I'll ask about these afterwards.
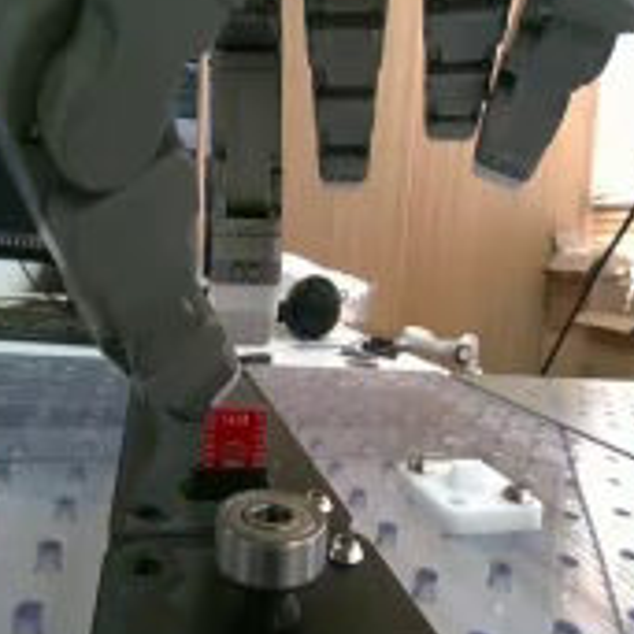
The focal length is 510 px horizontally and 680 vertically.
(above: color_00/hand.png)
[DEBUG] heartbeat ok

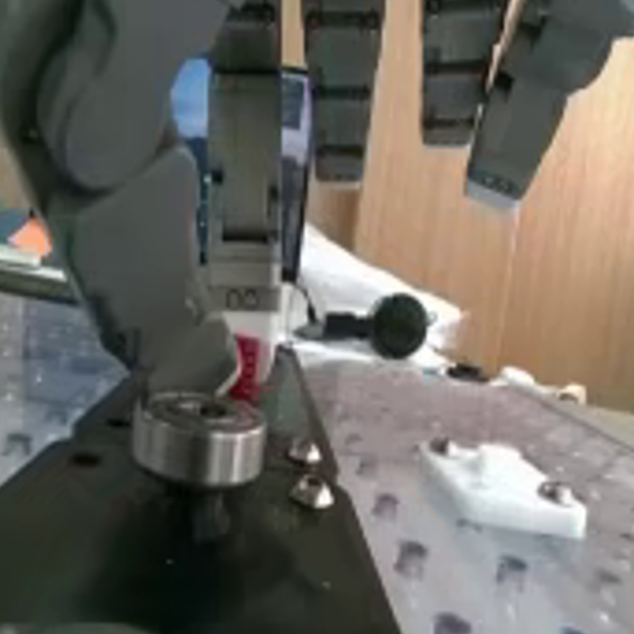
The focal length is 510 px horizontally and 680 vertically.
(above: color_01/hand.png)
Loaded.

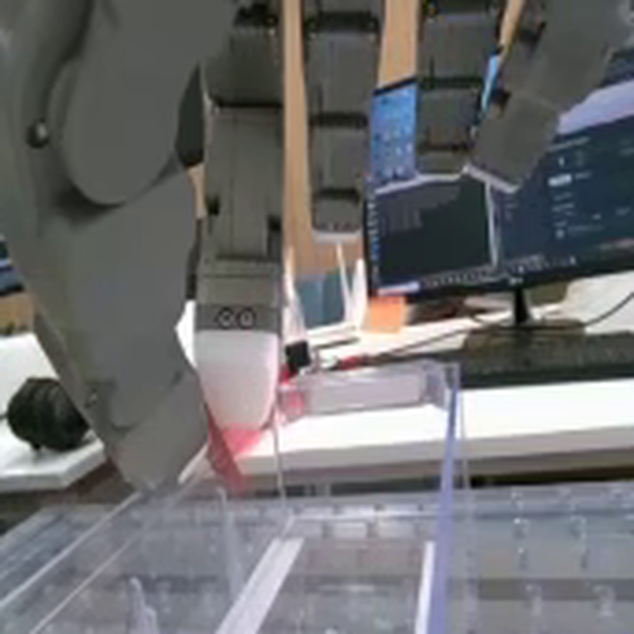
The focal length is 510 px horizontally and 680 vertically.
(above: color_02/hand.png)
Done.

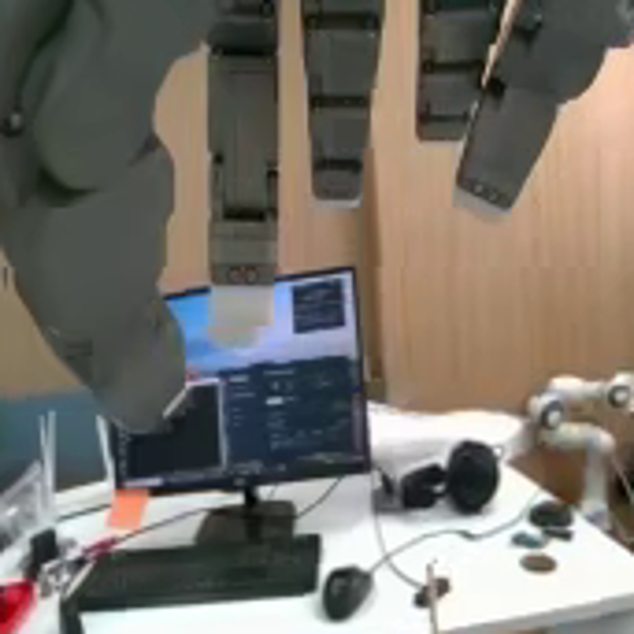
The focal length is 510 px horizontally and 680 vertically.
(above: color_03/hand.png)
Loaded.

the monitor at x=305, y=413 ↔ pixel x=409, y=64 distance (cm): 198.1
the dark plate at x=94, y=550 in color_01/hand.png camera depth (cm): 7.8
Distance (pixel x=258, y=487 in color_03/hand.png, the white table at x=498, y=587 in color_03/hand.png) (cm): 56.2
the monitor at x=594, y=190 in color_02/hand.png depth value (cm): 82.7
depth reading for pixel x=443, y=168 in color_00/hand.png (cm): 296.0
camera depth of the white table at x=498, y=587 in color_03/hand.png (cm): 78.3
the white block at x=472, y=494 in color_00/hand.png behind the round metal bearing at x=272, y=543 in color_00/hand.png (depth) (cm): 8.0
